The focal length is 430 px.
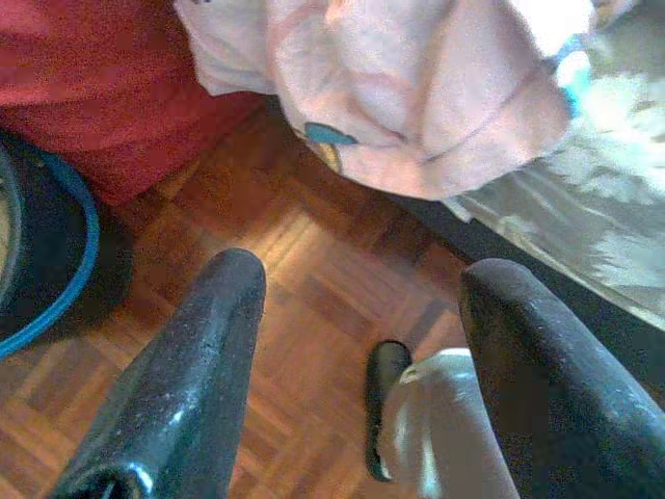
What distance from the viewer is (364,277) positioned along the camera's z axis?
641mm

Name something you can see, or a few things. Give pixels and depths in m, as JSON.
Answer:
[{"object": "wooden floor", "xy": [296, 322], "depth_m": 0.637}]

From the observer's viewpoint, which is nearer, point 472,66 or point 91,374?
point 472,66

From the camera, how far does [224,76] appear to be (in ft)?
1.41

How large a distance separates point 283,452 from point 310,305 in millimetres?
220

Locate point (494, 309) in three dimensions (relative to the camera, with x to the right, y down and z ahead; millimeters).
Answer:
(33, 12, 85)

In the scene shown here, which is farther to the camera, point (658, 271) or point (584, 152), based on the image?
point (658, 271)

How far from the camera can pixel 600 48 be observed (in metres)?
0.25

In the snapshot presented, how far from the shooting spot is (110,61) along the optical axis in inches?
16.97

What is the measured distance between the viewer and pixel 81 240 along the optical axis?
45.9cm

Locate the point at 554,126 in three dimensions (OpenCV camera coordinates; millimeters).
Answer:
(133, -73, 249)

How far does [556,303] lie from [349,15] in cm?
23.2

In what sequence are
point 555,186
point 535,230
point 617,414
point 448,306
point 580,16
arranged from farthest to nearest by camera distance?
point 448,306, point 535,230, point 555,186, point 580,16, point 617,414

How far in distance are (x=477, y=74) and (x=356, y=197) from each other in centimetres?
41.0

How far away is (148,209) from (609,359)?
2.243ft

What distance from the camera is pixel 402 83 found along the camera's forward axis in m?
0.28

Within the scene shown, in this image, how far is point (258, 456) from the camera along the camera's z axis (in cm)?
62.0

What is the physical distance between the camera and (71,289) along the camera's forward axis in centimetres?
43.0
